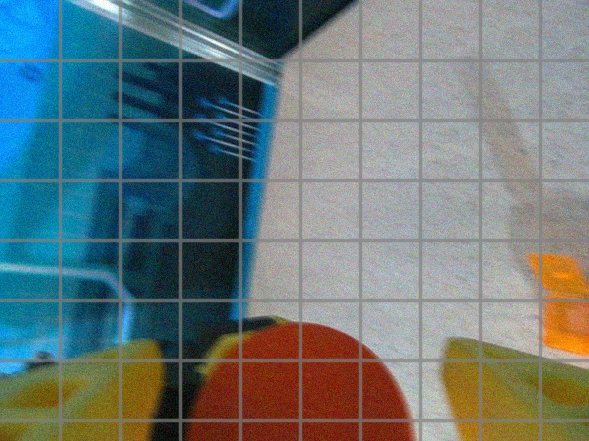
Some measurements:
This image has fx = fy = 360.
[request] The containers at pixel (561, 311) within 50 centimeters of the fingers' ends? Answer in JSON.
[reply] {"result": true}
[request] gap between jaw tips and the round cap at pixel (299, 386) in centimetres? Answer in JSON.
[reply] {"result_cm": 1.1}
